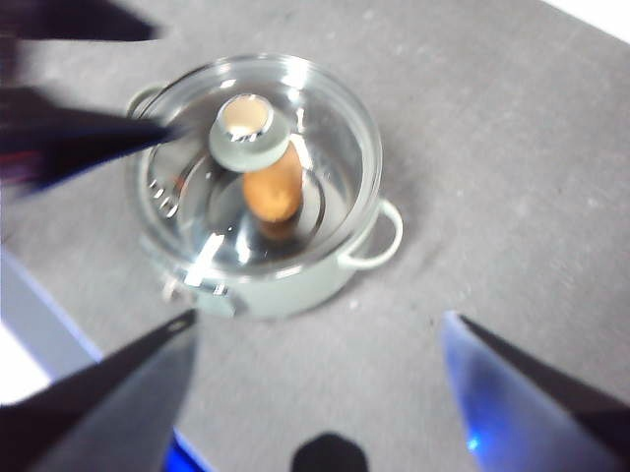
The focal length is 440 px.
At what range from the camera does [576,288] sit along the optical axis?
500mm

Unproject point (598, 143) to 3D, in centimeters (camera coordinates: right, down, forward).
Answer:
(35.6, -11.9, 57.7)

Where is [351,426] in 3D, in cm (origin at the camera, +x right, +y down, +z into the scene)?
(2.9, 19.2, 44.5)

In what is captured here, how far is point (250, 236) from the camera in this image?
19.32 inches

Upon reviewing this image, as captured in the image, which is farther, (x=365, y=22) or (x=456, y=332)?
(x=365, y=22)

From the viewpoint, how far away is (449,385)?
18.11 inches

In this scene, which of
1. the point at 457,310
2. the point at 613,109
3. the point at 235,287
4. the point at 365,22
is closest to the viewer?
the point at 235,287

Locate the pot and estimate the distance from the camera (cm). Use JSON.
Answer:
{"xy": [294, 285], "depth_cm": 39.6}

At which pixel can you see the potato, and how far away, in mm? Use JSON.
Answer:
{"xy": [273, 194], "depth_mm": 442}

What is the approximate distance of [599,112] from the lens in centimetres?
59.7

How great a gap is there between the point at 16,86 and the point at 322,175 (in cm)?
31.5

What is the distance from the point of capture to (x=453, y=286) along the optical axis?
0.50m

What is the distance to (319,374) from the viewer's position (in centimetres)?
46.6

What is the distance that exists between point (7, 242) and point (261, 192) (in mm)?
330

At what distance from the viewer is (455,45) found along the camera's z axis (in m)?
0.65

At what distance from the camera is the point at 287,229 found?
485mm

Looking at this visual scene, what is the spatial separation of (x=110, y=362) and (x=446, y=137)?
21.84 inches

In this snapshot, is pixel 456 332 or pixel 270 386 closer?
pixel 456 332

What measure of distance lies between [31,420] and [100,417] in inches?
0.67
